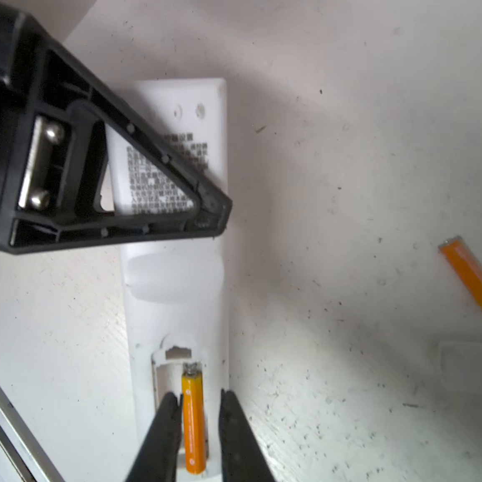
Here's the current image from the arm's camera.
To be placed on the battery, does the remote have to go down or up in the frame? down
Is the gripper's fingertip position short of the remote after moving 20 millimeters forward? Write 1 for yes and 0 for no. 1
